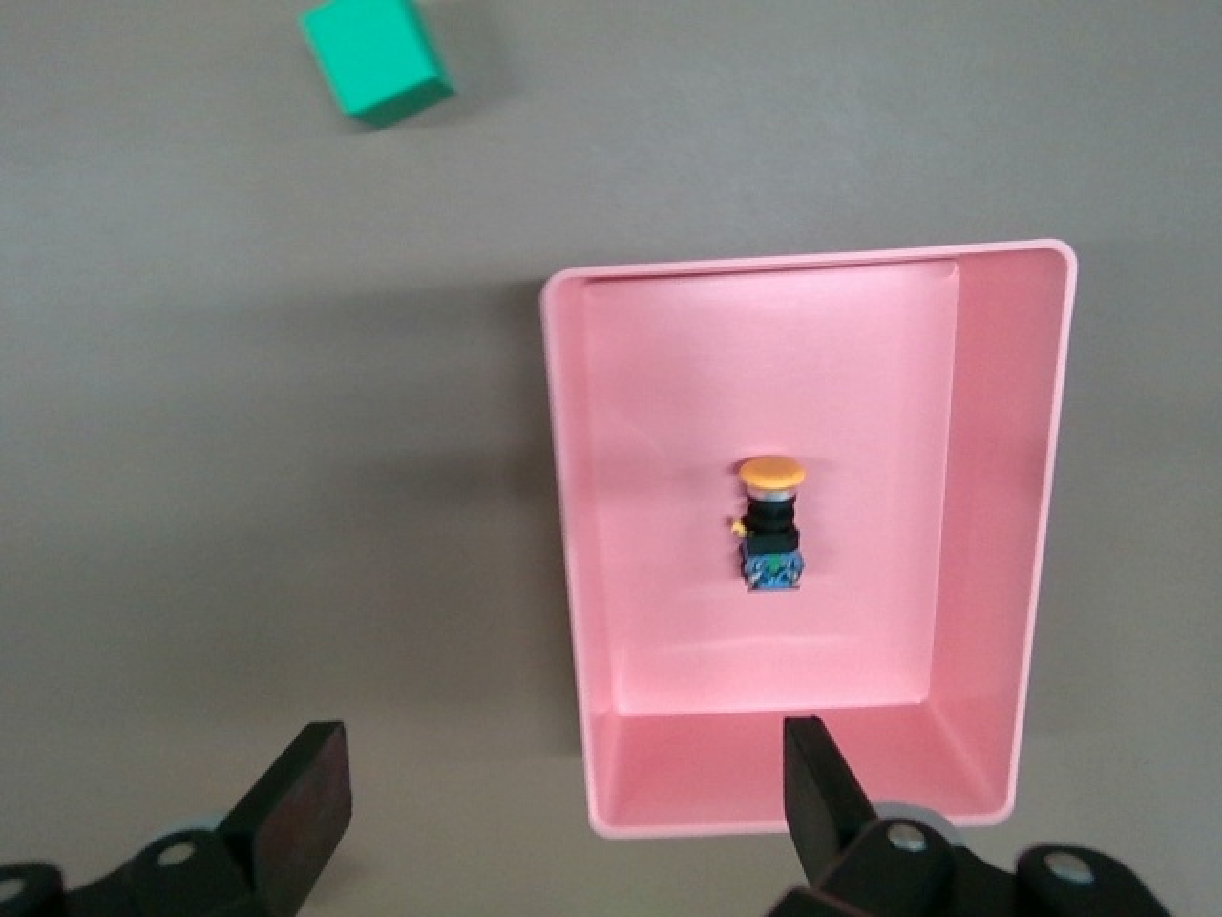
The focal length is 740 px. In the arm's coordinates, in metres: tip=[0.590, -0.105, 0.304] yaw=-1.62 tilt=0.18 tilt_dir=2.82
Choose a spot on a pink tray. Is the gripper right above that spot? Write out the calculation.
Pink tray: at (902, 371)
Spot straight below the gripper: (617, 417)
Offset right in the image ≈ 0.172 m
Offset up in the image ≈ 0.028 m
Image right, in the arm's axes = (cos(yaw), sin(yaw)) = (cos(-1.62), sin(-1.62)) = (-0.049, -0.999)
Image up, in the arm's axes = (-sin(yaw), cos(yaw)) = (0.999, -0.049)
Move = offset right × image right + offset up × image up = 0.172 × (-0.049, -0.999) + 0.028 × (0.999, -0.049) = (0.020, -0.173) m
Target = tip + move = (0.590, -0.105) + (0.020, -0.173) = (0.610, -0.278) m
Length of the move = √(0.020² + (-0.173)²) = 0.174 m
Lined up (within 0.02 m)? 0.174 ≥ 0.02, so no
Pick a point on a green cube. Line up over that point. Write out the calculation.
Green cube: at (379, 62)
Spot straight below the gripper: (617, 417)
Offset right in the image ≈ -0.114 m
Offset up in the image ≈ 0.191 m
Image right, in the arm's axes = (cos(yaw), sin(yaw)) = (cos(-1.62), sin(-1.62)) = (-0.049, -0.999)
Image up, in the arm's axes = (-sin(yaw), cos(yaw)) = (0.999, -0.049)
Move = offset right × image right + offset up × image up = -0.114 × (-0.049, -0.999) + 0.191 × (0.999, -0.049) = (0.196, 0.105) m
Target = tip + move = (0.590, -0.105) + (0.196, 0.105) = (0.786, 0.000) m
Length of the move = √(0.196² + 0.105²) = 0.222 m
Lined up before the move (within 0.02 m)? 0.222 ≥ 0.02, so no
